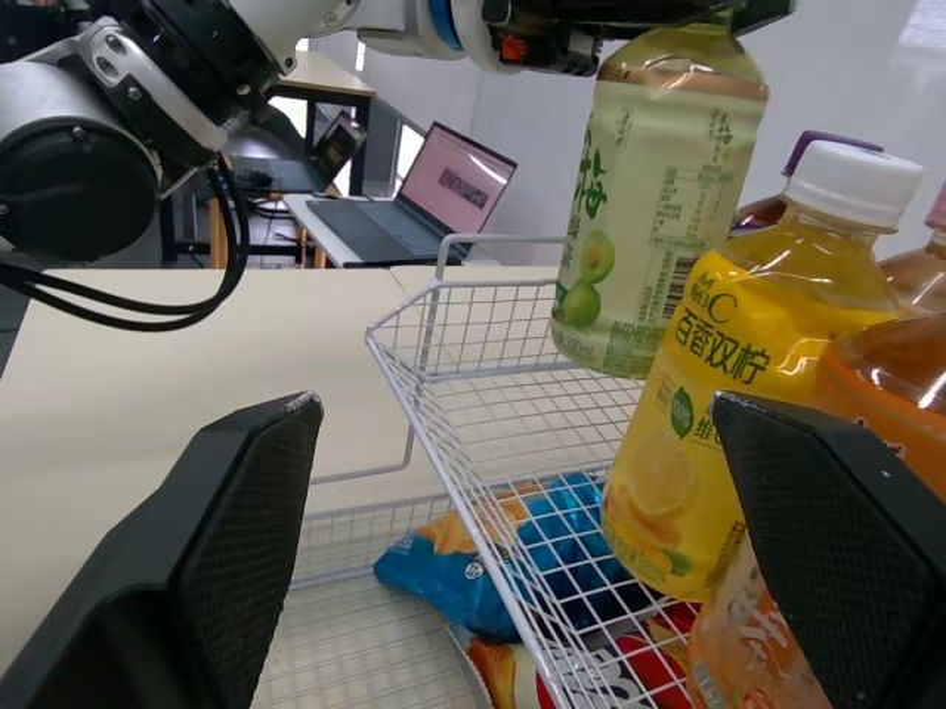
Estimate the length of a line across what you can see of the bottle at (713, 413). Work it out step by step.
Actual span ~ 16.5 cm
Edges: (617, 555), (889, 156)
Span in pixels = sqrt((889 - 617)**2 + (555 - 156)**2) = 483 px
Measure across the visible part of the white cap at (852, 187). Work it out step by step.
Actual span ~ 1.8 cm
Edges: (842, 217), (865, 150)
Span in pixels = sqrt((865 - 842)**2 + (217 - 150)**2) = 71 px
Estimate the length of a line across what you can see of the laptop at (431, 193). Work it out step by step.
Actual span ~ 33.3 cm
Edges: (350, 246), (495, 152)
Span in pixels = sqrt((495 - 350)**2 + (246 - 152)**2) = 173 px
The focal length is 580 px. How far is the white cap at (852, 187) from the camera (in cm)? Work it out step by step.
Depth = focal length * actual span / span in pixels = 580 * 1.8 / 71 = 14.7 cm
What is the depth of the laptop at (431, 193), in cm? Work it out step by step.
Depth = focal length * actual span / span in pixels = 580 * 33.3 / 173 = 111.6 cm
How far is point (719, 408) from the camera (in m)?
0.106
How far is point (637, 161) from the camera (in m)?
0.209
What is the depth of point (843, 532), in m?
0.069
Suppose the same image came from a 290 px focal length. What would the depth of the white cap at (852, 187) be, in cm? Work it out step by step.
Depth = focal length * actual span / span in pixels = 290 * 1.8 / 71 = 7.4 cm
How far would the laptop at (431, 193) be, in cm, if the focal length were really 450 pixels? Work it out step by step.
Depth = focal length * actual span / span in pixels = 450 * 33.3 / 173 = 86.6 cm
